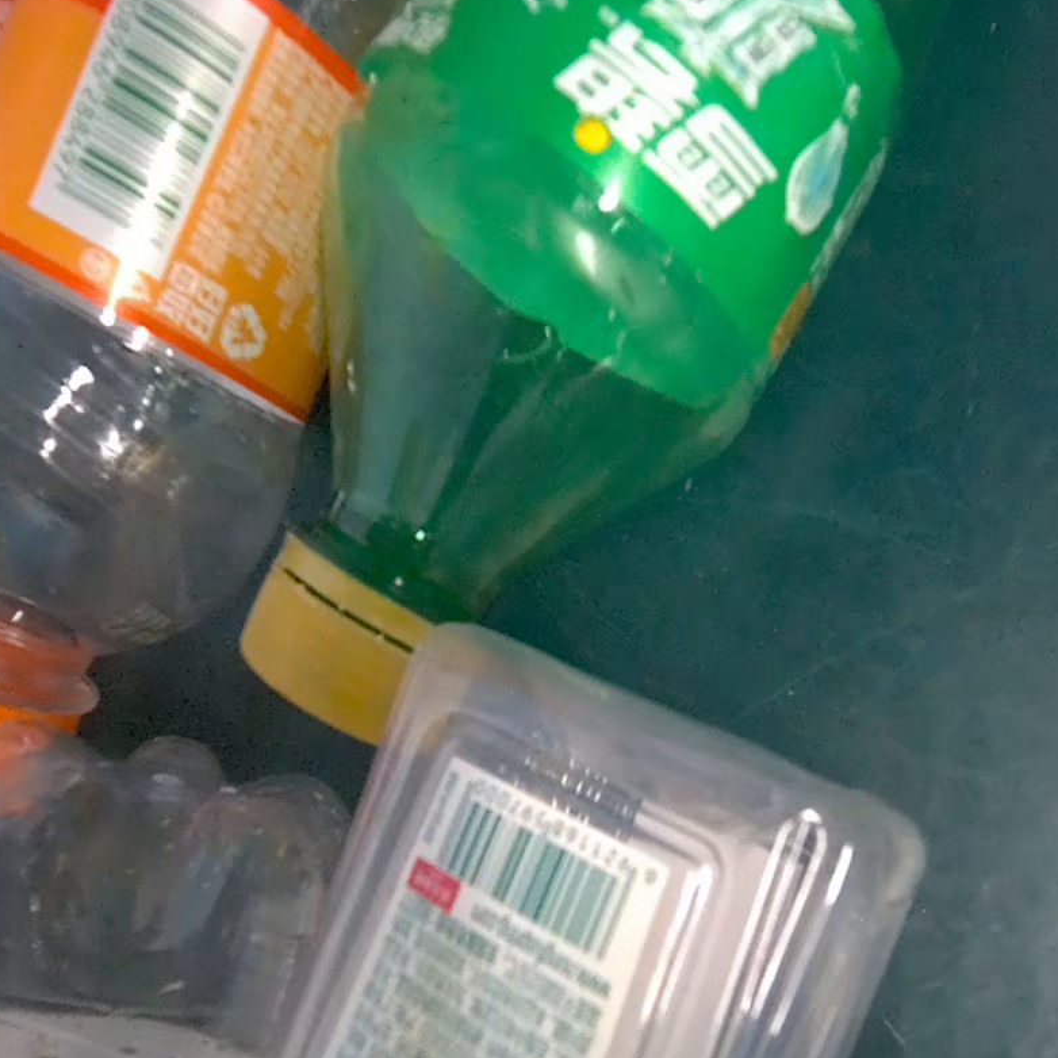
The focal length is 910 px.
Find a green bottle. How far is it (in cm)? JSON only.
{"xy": [612, 160], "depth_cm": 9.1}
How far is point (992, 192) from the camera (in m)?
0.14
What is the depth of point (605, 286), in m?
0.10
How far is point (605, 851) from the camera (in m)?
0.08
